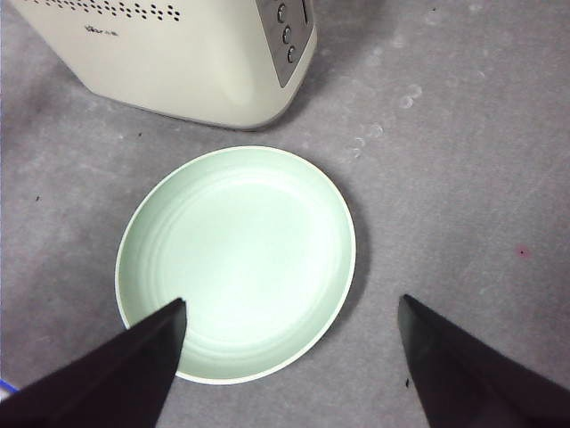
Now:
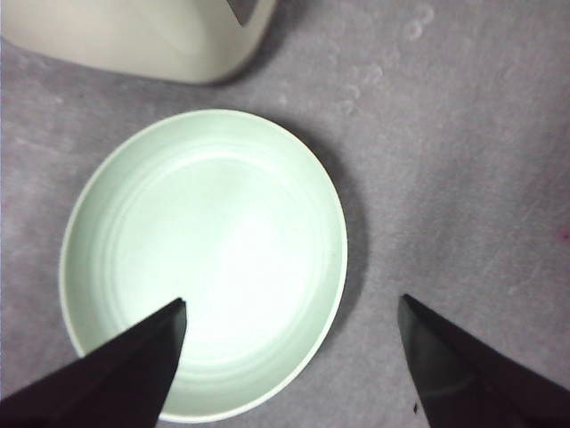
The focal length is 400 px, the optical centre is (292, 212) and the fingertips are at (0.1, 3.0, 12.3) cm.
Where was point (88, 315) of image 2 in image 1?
[135, 300]
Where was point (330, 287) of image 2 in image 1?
[340, 284]
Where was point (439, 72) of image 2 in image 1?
[425, 132]
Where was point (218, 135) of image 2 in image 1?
[254, 166]
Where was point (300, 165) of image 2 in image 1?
[320, 189]
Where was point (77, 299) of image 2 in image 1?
[128, 286]
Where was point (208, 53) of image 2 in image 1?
[253, 106]
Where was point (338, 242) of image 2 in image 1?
[348, 249]
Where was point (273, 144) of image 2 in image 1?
[299, 173]
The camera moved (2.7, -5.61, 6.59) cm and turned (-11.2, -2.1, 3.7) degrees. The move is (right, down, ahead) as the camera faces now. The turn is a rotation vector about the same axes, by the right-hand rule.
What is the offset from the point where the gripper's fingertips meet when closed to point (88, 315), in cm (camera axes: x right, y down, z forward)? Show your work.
Same point in image 1: (135, 300)
Lens distortion: small
Corrected for the turn = (135, 300) rotated by (11.2, 2.1, -3.7) degrees = (159, 229)
Parallax in y = 229 − 315 = -86 px
Pixels from centre = 229 − 212 = 17 px
Depth = (focal length × move down − pixels from centre × move ahead) ÷ parallax = (400 × (-5.61) − 17 × 6.59) ÷ (-86) = (-2244 − 112.03) ÷ (-86) = -2356.03 ÷ (-86) = 27.4 cm
Right of the camera ≈ -13.9 cm
Down from the camera ≈ 6.9 cm
From the fingertips = (right, down, depth) − fingertips = (-13.9, 6.9, 27.4) − (0.1, 3.0, 12.3) = (-14.0, 3.9, 15.1) cm
Between the fingers? no
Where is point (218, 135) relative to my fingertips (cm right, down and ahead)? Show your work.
Same point in image 1: (254, 166)
Lens distortion: small
Corrected for the turn = (254, 166) rotated by (11.2, 2.1, -3.7) degrees = (262, 86)
Parallax in y = 86 − 135 = -49 px
Pixels from centre = 86 − 212 = -126 px
Depth = (focal length × move down − pixels from centre × move ahead) ÷ parallax = (400 × (-5.61) − (-126) × 6.59) ÷ (-49) = (-2244 − (-830.34)) ÷ (-49) = -1413.66 ÷ (-49) = 28.9 cm
Right of the camera = (x − centre x) × depth ÷ focal length = (218 − 292) × 28.9 ÷ 400 = -5.3 cm
Down from the camera = (y − centre y) × depth ÷ focal length = (135 − 212) × 28.9 ÷ 400 = -5.6 cm
From the fingertips = (right, down, depth) − fingertips = (-5.3, -5.6, 28.9) − (0.1, 3.0, 12.3) = (-5.4, -8.6, 16.6) cm
Between the fingers? no
